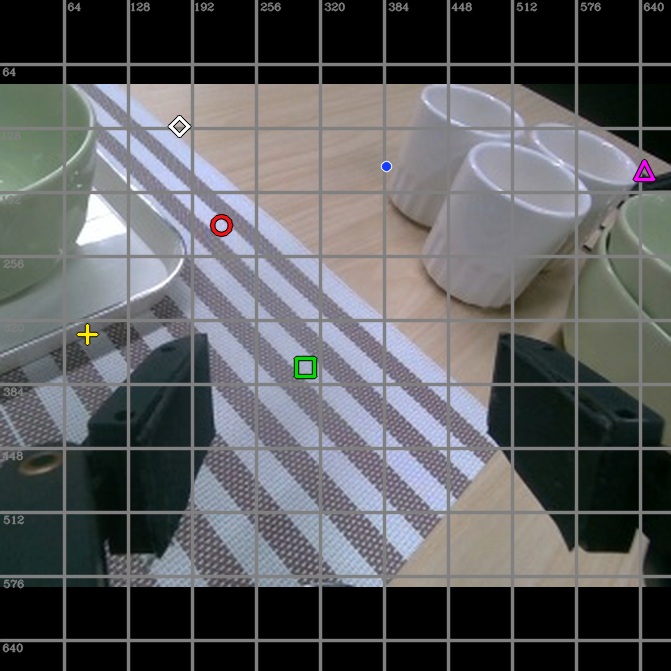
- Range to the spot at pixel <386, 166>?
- approx. 34.0 cm
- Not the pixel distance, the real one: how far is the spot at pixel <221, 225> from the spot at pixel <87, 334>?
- approx. 10.0 cm
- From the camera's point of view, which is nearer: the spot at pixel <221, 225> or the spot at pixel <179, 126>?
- the spot at pixel <221, 225>
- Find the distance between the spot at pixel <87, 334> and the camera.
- approx. 18.5 cm
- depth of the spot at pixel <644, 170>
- approx. 45.5 cm
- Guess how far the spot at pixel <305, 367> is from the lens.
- approx. 20.5 cm
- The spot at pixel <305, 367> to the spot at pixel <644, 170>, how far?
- approx. 43.6 cm
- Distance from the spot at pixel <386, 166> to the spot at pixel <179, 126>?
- approx. 15.1 cm
